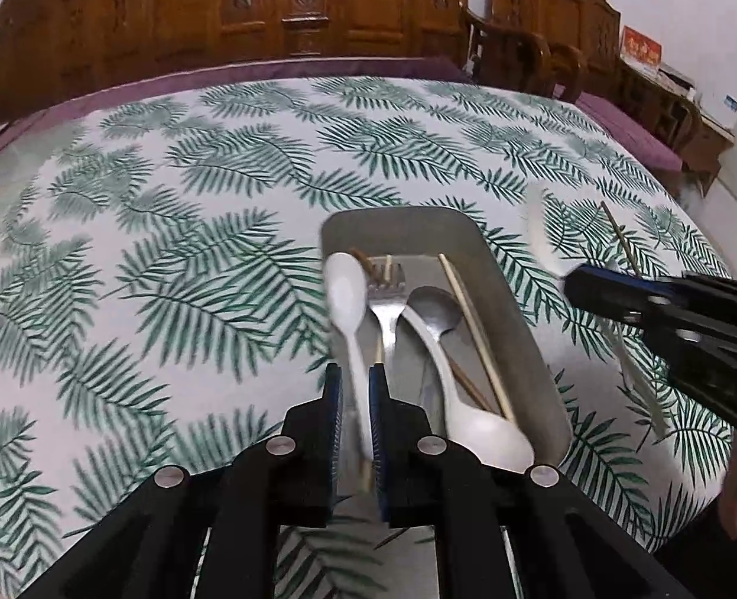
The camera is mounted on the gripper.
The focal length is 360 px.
The depth of point <544, 16> is 102.1 centimeters.
The depth of point <210, 165> is 39.5 centimeters.
Of point <422, 554> and point <238, 556>, the one farther from the camera is point <422, 554>.
The distance from point <542, 387> to point <544, 16> is 158.5 centimeters.
Point <467, 468> appears at a camera distance of 7.3 centimeters.
From the lens, point <542, 387> is about 20.2 centimeters away.
From where the picture was taken, point <451, 146> is about 46.2 centimeters away.
